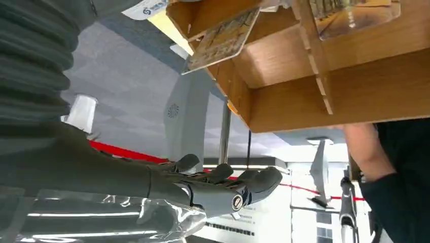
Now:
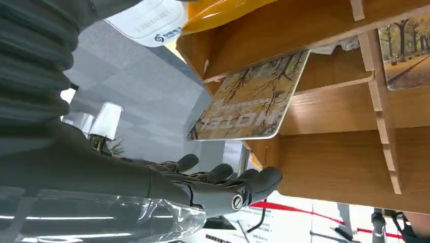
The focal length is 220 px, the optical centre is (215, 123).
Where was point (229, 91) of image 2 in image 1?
[209, 41]
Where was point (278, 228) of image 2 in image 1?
[260, 205]
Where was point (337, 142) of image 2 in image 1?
[292, 87]
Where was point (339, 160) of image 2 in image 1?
[293, 100]
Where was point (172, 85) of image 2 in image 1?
[148, 73]
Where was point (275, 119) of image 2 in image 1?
[237, 47]
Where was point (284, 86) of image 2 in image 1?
[244, 30]
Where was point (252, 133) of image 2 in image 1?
[224, 57]
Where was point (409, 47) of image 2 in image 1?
[328, 7]
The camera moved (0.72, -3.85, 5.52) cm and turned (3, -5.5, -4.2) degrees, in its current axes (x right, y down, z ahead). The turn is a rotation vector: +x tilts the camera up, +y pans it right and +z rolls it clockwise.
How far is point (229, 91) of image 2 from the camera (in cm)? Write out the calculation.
In image 1: (209, 41)
Lens distortion: small
Corrected for the turn = (209, 41) rotated by (-3, 5.5, 4.2) degrees = (236, 54)
Shift in y = 54 - 91 = -37 px
Pixels from centre = 54 - 123 = -69 px
Depth = (focal length * move down - pixels from centre * move ahead) / shift = (220 * (-3.85) - (-69) * 5.52) / (-37) = (-847 - (-380.88)) / (-37) = -466.12 / (-37) = 12.6 cm
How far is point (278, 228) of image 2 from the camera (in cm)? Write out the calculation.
In image 1: (260, 205)
Lens distortion: small
Corrected for the turn = (260, 205) rotated by (-3, 5.5, 4.2) degrees = (277, 225)
Shift in y = 225 - 228 = -3 px, too small to triangulate
Depth ~ 457.8 cm
